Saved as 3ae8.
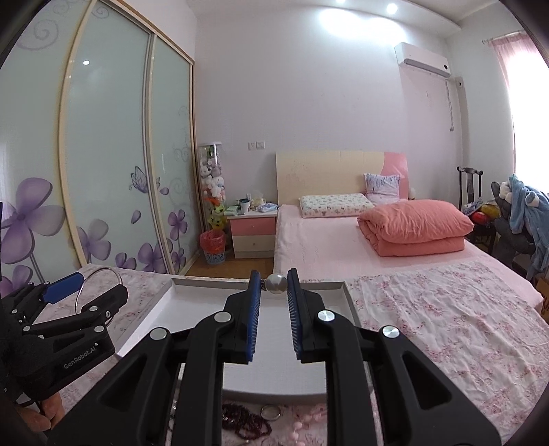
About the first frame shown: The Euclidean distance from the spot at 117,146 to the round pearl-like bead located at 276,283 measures 1.43 m.
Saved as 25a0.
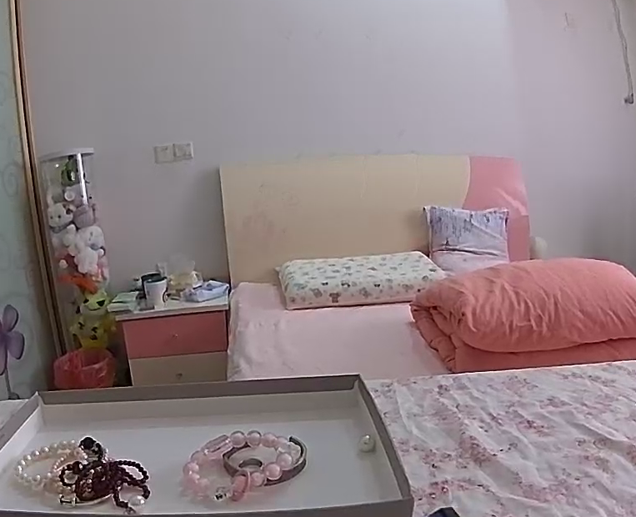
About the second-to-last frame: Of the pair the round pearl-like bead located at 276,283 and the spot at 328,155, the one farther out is the spot at 328,155.
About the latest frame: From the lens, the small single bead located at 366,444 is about 0.40 m away.
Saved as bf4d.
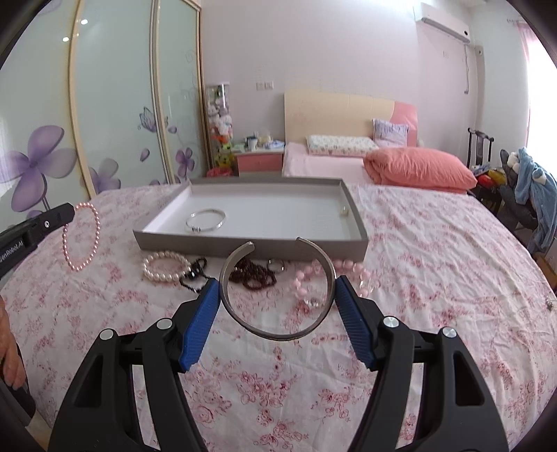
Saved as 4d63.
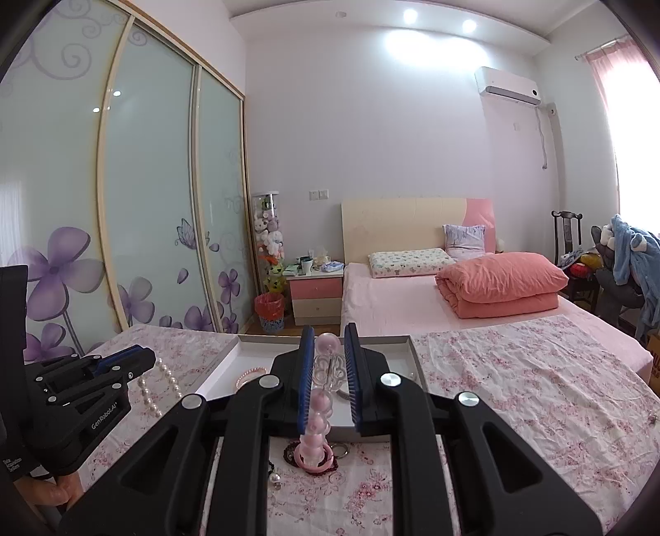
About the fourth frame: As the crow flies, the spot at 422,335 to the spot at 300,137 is 2.23 m.
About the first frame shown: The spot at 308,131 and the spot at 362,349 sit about 2.26 m from each other.
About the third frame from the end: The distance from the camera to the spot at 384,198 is 2.39 m.
